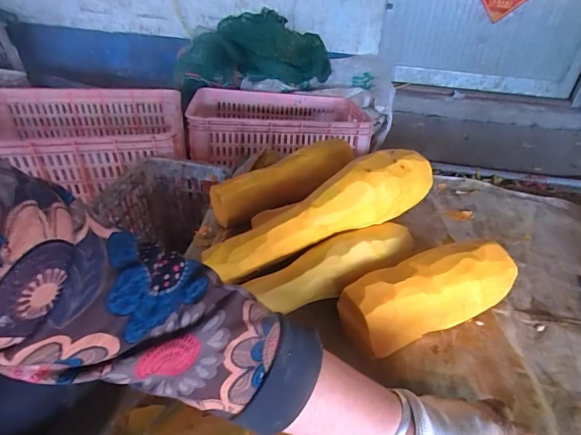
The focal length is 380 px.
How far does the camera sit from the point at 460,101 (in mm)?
1705

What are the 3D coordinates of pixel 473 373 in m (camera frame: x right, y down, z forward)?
(0.229, 0.196, 0.457)

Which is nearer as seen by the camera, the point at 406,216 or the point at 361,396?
the point at 361,396

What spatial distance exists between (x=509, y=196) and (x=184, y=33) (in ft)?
4.806

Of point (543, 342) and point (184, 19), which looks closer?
point (543, 342)

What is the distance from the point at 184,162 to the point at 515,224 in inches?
27.60

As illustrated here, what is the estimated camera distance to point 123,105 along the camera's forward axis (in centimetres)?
116.4

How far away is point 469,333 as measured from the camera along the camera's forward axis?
1.660 feet

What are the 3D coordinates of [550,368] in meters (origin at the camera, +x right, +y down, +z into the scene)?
(0.338, 0.197, 0.469)

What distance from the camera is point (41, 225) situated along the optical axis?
197 millimetres

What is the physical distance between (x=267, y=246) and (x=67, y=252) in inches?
12.71

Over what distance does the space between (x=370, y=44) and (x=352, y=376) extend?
1.587 m

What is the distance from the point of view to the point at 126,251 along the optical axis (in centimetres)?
23.3

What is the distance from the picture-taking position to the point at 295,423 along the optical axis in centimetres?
26.5

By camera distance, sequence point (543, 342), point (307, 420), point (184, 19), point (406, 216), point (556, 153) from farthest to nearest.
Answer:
point (184, 19), point (556, 153), point (406, 216), point (543, 342), point (307, 420)

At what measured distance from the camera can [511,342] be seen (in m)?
0.488

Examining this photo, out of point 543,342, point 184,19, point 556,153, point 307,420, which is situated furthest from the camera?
point 184,19

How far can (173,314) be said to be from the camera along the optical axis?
0.246 meters

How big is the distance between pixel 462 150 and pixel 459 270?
4.278 ft

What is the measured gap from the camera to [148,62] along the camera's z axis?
1.788 m

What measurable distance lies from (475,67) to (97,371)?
6.222 feet

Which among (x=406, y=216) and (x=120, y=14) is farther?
(x=120, y=14)

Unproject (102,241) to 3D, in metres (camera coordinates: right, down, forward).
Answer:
(-0.105, 0.013, 0.221)
